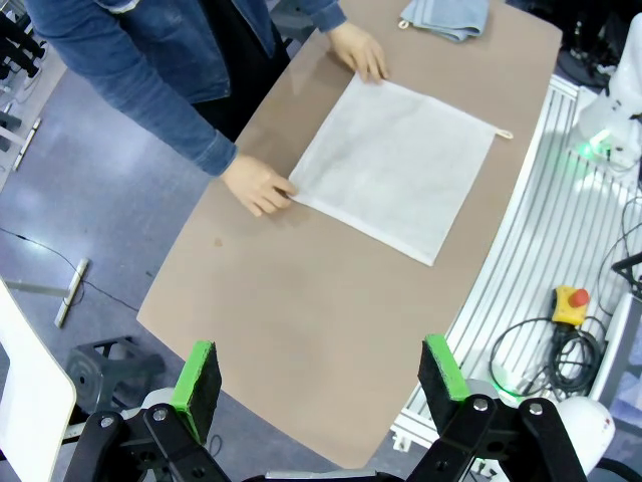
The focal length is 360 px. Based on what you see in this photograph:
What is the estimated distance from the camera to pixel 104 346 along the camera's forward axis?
1588 millimetres

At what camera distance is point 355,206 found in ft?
2.37

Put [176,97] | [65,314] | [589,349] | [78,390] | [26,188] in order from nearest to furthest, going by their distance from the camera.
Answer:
[176,97]
[589,349]
[78,390]
[65,314]
[26,188]

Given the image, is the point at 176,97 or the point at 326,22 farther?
the point at 326,22

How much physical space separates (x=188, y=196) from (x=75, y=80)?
1.83 meters

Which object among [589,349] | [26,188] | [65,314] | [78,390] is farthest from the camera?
[26,188]

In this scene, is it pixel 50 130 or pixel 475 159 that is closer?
pixel 475 159

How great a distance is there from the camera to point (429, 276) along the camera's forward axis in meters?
0.67

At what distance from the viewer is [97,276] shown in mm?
1866

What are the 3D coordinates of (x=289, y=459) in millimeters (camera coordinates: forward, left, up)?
(1467, 142, -964)

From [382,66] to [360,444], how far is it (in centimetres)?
79.2

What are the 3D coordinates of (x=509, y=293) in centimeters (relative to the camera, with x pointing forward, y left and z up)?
(75.5, -43.2, -10.5)

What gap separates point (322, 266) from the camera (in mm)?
711

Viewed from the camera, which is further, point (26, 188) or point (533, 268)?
point (26, 188)

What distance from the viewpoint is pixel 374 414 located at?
0.63m

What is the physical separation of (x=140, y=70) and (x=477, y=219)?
0.67m

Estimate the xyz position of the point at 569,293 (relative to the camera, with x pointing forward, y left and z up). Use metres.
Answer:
(0.671, -0.551, -0.101)

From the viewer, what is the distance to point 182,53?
0.60 metres

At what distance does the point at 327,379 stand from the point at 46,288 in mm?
1842

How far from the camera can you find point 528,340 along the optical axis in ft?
2.37

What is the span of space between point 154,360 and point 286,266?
127.6 centimetres

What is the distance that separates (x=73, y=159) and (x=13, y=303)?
1.65 m

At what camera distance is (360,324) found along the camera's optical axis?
2.211 feet
